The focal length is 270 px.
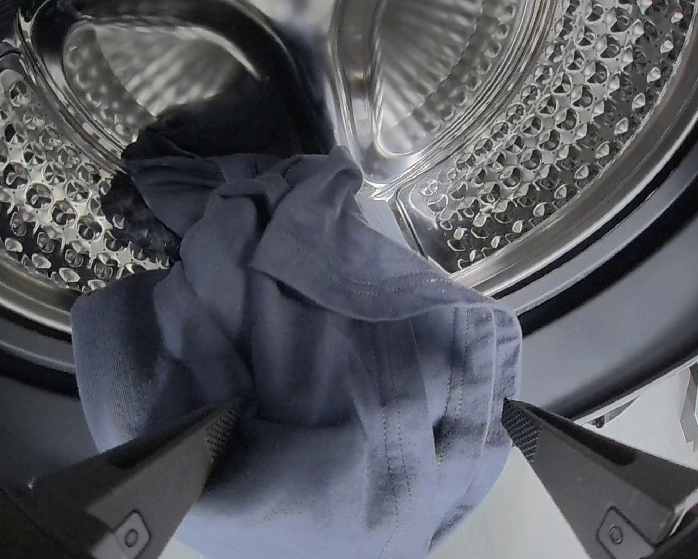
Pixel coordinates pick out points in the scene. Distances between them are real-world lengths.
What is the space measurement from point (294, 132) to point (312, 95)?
4.1 centimetres

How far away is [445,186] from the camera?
0.299 meters

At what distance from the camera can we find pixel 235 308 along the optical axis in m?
0.120

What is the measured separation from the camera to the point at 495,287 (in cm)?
13.8

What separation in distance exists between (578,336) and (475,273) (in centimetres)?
7.3

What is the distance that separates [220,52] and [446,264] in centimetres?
29.7

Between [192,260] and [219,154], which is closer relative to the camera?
[192,260]

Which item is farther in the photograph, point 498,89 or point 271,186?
point 498,89

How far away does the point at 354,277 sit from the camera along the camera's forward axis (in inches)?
4.81

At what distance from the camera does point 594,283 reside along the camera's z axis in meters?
0.099

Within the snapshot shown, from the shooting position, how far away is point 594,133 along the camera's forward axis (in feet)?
0.524

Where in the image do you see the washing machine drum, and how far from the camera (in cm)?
(548, 66), 18.5 cm

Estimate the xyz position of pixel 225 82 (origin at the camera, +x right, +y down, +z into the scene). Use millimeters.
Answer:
(-119, -183, 209)

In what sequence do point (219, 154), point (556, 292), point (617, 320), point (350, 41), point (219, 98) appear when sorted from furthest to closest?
1. point (219, 154)
2. point (219, 98)
3. point (350, 41)
4. point (556, 292)
5. point (617, 320)

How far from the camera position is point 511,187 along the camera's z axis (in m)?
0.234

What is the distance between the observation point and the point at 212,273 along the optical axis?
123 millimetres

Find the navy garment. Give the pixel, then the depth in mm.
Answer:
(306,287), 118 mm

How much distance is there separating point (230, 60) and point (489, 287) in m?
0.273

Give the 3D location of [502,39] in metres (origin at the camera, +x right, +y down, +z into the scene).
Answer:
(0.167, -0.268, 0.209)
